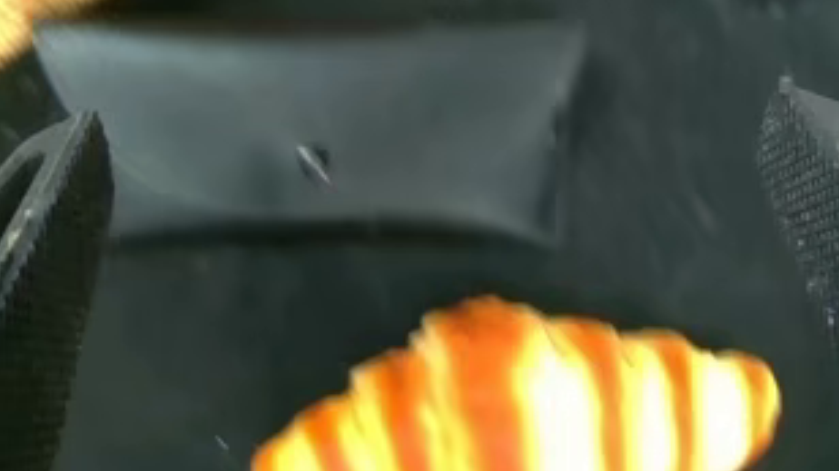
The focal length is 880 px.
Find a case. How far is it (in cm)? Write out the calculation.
Pixel: (314, 137)
Edge pixels: (310, 31), (310, 227)
Size in pixels = 227 - 31 = 196 px
Real size: about 5.9 cm
Depth = focal length * real size / size in pixels = 880 * 5.9 / 196 = 26.5 cm
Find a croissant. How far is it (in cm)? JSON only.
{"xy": [518, 447], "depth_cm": 22.9}
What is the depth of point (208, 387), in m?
0.27
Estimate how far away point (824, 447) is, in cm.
27.8
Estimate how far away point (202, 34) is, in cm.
26.8
